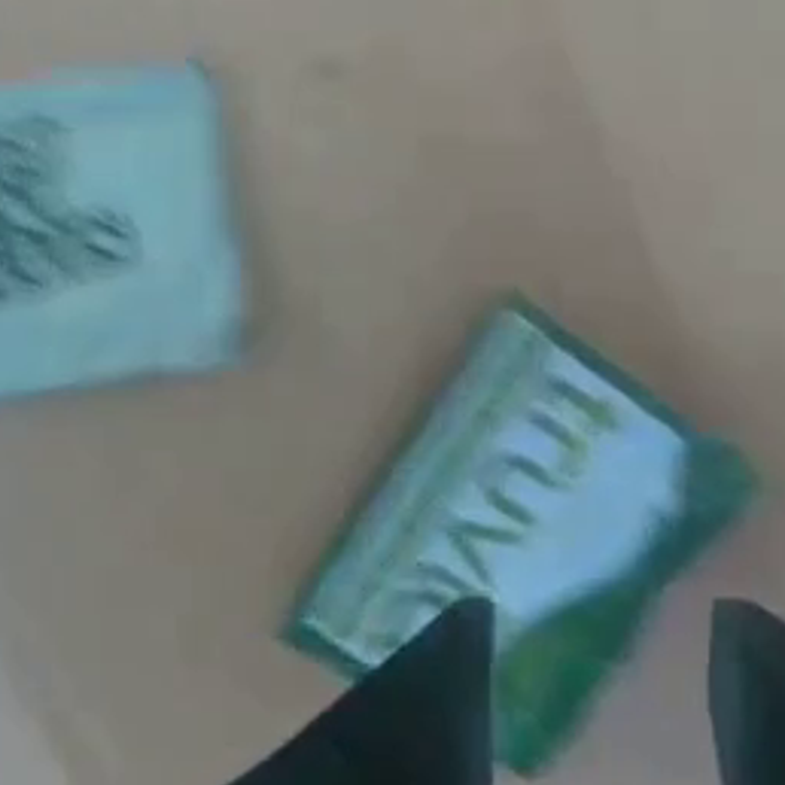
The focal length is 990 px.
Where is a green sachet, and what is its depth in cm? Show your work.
Pixel: (552, 500)
Opposite edges: (397, 463), (637, 635)
Apparent size = √((637 - 397)² + (635 - 463)²) = 295 px
True size ≈ 3.7 cm
Depth = focal length × true size / apparent size = 990 × 3.7 / 295 = 12.4 cm
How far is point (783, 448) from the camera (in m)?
0.12
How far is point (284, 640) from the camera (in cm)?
12.4
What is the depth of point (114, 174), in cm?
10.9
